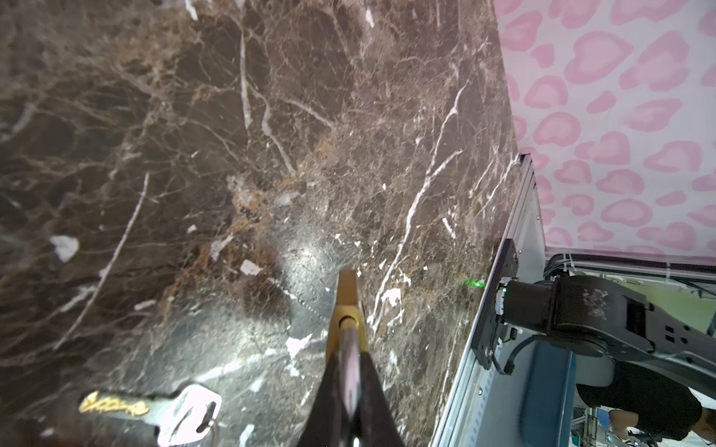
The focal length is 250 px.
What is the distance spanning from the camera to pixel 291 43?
147mm

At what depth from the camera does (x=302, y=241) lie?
156 mm

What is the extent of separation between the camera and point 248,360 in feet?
0.446

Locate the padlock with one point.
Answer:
[346, 306]

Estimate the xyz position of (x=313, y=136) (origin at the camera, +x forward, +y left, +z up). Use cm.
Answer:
(16.0, 2.2, 5.2)

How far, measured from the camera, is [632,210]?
1.665 feet

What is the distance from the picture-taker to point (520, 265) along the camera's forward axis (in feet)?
1.636

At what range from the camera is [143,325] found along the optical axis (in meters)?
0.105

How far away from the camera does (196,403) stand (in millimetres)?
118

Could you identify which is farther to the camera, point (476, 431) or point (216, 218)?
point (476, 431)

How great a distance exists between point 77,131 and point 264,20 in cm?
10.0

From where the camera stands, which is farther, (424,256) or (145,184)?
(424,256)

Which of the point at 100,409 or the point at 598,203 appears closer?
the point at 100,409

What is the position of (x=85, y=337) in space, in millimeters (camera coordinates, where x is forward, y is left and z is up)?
(94, 99, -40)

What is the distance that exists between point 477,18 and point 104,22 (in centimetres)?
39.1

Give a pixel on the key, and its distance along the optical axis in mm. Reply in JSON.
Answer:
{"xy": [147, 406], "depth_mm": 106}

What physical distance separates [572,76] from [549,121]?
3.09 inches

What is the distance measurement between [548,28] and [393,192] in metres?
0.435

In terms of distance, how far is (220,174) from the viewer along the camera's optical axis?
0.405ft
